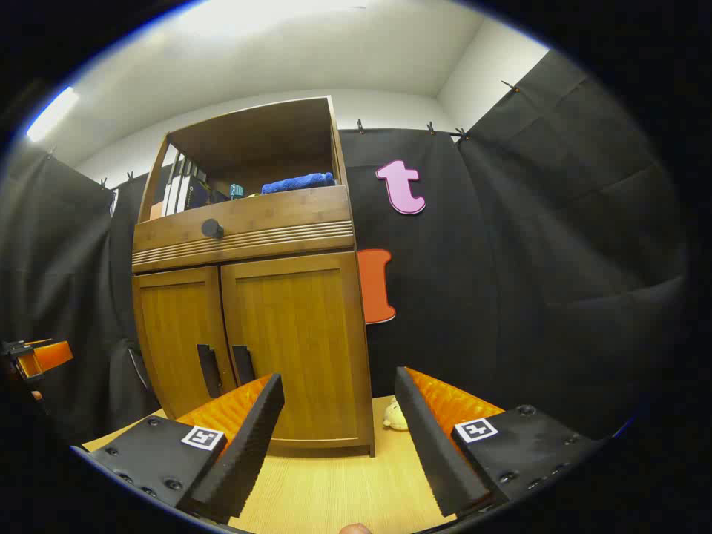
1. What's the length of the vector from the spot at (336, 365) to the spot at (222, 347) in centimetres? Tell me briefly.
Straight line: 24.4 cm.
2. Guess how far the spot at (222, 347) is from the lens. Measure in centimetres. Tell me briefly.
The spot at (222, 347) sits about 41.7 cm away.
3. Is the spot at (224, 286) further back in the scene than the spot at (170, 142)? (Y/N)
N
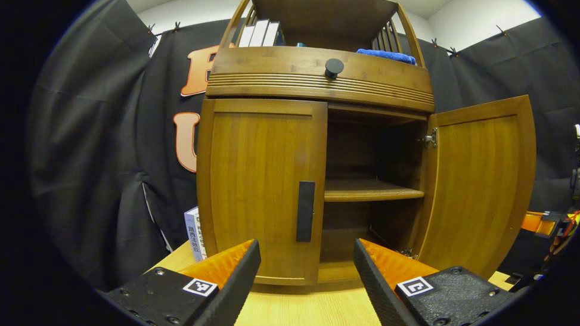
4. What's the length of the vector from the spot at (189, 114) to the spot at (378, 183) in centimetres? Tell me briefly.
Straight line: 91.1 cm.
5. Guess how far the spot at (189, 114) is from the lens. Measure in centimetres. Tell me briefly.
The spot at (189, 114) sits about 83.5 cm away.
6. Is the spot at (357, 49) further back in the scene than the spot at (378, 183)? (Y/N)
Y
